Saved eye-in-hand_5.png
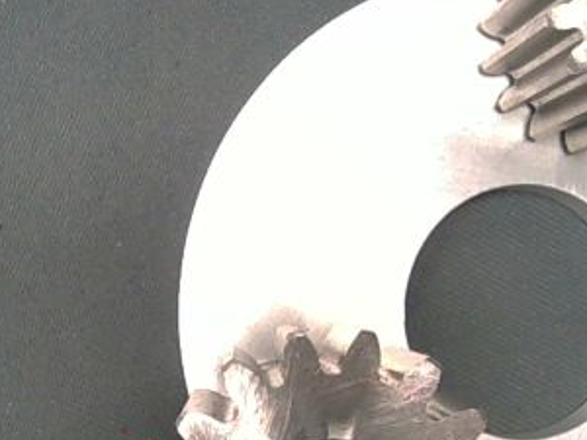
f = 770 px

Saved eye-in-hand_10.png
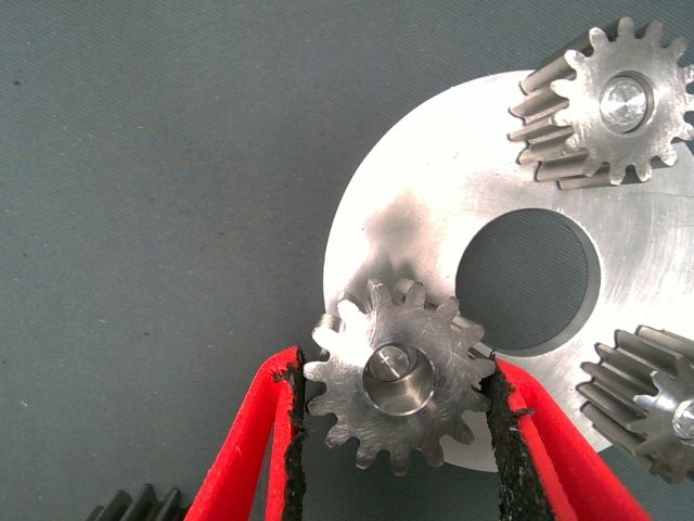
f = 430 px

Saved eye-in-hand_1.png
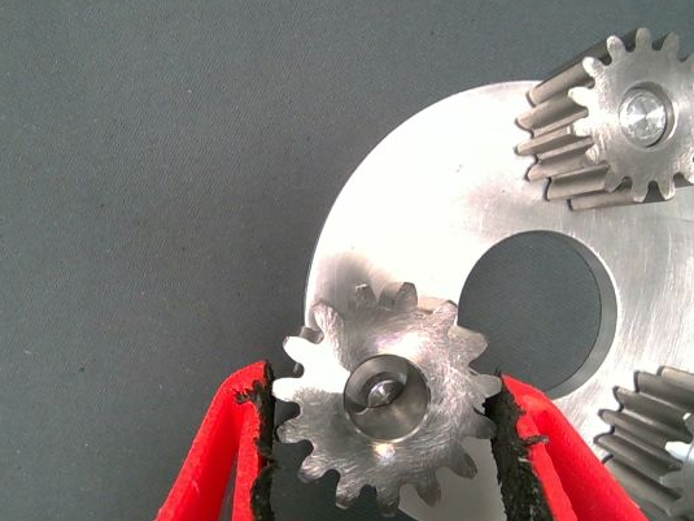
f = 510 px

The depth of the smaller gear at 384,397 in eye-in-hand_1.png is 9.1 cm.
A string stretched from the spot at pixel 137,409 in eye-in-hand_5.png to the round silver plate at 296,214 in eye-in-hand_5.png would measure 4.9 cm.
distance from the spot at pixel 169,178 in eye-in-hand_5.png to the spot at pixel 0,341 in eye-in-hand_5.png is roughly 4.6 cm
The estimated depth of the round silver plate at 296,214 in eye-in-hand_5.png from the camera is 15.0 cm.
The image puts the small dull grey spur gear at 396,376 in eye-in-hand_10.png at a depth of 9.4 cm.
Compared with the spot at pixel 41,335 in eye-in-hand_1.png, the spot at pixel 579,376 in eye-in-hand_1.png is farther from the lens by 2.4 cm.
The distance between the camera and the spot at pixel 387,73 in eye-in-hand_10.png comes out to 13.9 cm.
